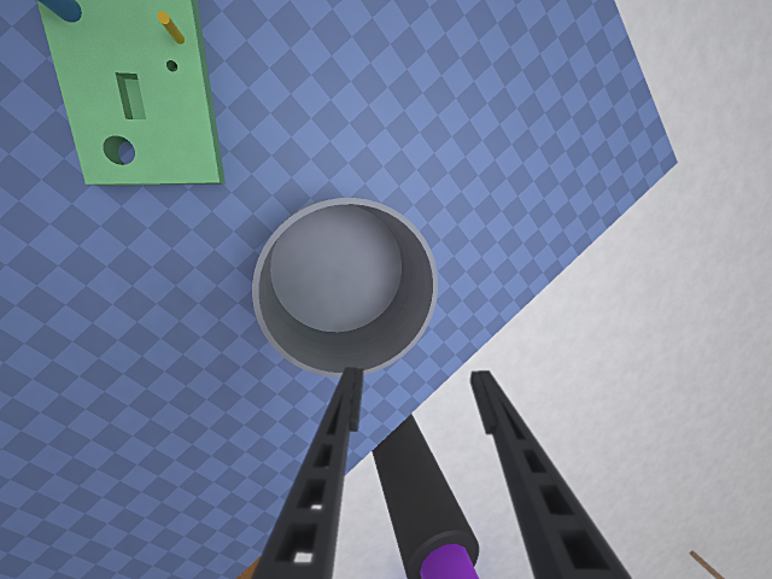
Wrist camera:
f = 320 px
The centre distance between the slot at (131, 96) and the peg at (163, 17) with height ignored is 1.8 inches.
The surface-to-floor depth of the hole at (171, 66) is 0.5 inches.
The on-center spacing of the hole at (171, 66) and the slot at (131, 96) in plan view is 1.2 inches.
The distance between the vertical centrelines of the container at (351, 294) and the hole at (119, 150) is 6.2 inches.
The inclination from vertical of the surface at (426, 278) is 0°.
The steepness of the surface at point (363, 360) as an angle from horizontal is 90°.
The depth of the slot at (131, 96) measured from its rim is 0.4 inches.
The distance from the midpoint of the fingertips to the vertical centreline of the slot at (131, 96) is 6.7 inches.
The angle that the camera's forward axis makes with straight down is 21°.
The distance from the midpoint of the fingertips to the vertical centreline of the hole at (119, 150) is 6.3 inches.
